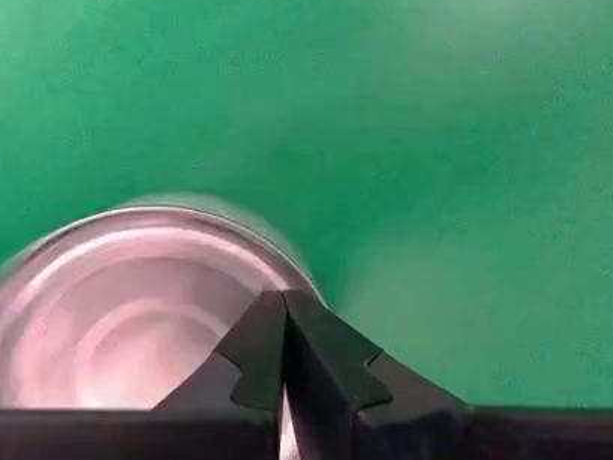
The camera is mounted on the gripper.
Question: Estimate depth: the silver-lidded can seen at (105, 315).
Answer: 128 mm.

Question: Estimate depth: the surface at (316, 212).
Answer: 128 mm.

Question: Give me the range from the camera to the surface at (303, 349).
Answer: 81 mm.

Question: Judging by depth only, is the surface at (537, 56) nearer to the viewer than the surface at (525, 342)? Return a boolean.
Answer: True

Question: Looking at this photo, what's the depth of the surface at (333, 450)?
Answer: 69 mm.

